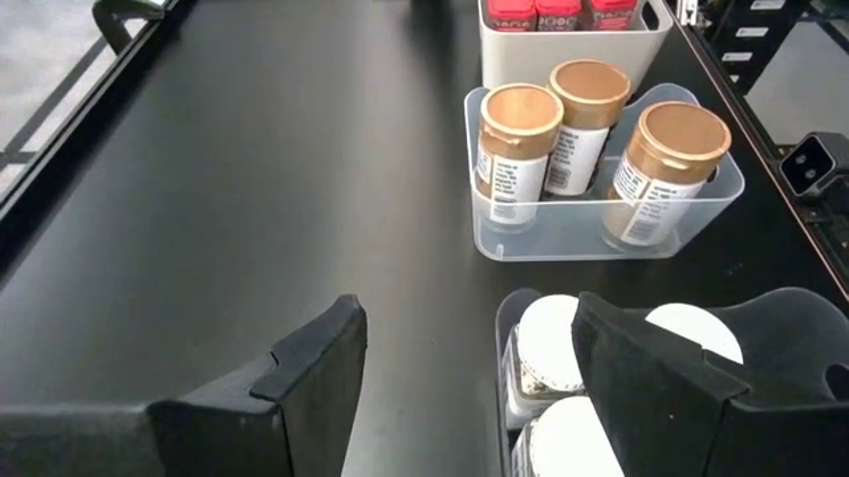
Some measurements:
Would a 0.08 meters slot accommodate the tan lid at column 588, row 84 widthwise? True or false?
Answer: True
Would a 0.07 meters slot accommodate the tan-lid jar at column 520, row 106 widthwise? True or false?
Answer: True
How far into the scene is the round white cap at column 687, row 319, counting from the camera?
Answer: 0.208 meters
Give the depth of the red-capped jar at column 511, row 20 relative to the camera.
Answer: 0.451 meters
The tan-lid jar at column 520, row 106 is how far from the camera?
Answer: 0.307 meters
